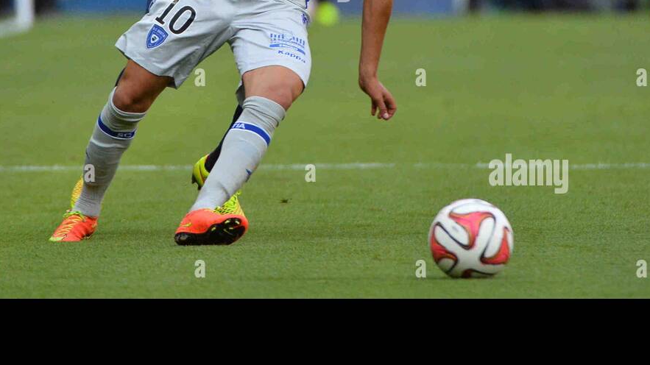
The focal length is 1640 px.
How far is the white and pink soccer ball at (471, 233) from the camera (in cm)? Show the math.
Endpoints: (428, 238), (513, 238)
True size ≈ 31.6 cm
Size in pixels = 513 - 428 = 85 px
Depth = focal length * true size / size in pixels = 1640 * 31.6 / 85 = 609.7 cm
